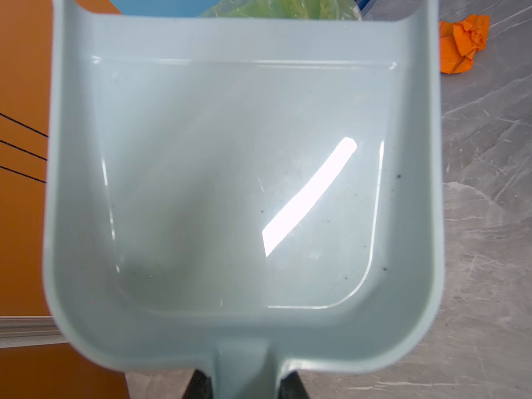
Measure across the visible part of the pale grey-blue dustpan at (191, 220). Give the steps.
Physical size ≈ 13.3 cm
Opposite edges: (45, 220), (443, 220)
Size in pixels = 443 - 45 = 398 px
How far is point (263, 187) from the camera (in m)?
0.10
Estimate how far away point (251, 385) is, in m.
0.07
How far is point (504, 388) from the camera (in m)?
0.27
